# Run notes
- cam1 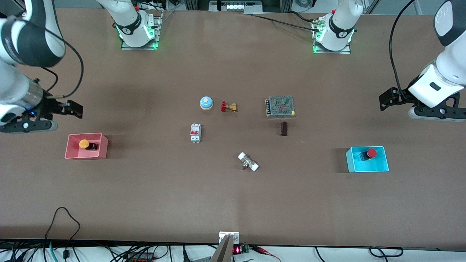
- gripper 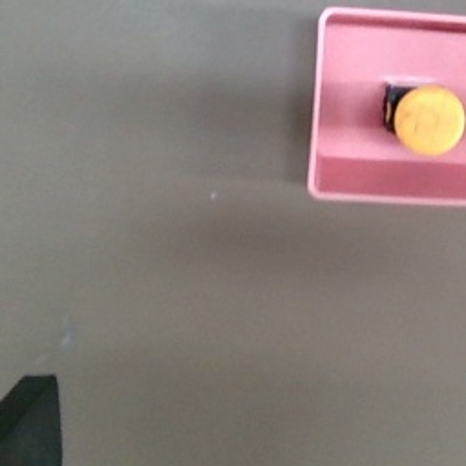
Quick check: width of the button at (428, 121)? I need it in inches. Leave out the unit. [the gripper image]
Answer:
1.6
